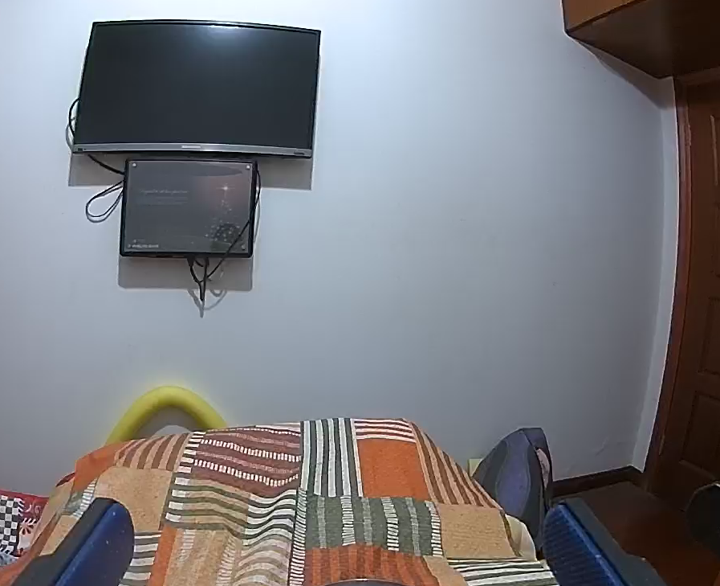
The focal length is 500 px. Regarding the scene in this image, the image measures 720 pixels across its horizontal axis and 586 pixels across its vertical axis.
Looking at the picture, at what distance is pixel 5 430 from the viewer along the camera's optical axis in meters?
1.26

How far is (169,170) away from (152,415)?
0.74m

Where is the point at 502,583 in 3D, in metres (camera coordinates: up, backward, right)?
(-0.355, -0.520, 0.184)

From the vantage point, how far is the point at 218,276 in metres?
1.46

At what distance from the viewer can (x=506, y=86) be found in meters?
1.72

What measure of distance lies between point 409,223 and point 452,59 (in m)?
0.65

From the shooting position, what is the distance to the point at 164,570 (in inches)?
19.73

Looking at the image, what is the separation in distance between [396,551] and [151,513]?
0.35 meters

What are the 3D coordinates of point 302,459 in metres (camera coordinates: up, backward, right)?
(-0.281, -0.802, -0.098)

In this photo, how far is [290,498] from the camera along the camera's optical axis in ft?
2.21

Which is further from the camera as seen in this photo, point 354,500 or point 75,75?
point 75,75

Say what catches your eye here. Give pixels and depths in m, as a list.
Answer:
- TV (197, 88): 1.326 m
- cloth-covered table (258, 485): 0.708 m

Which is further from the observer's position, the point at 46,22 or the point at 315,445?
the point at 46,22

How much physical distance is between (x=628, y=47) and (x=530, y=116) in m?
0.67

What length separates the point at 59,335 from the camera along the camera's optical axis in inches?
51.77

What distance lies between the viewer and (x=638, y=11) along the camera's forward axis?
1.44m

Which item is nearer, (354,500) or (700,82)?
(354,500)

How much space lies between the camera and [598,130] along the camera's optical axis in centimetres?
187.4
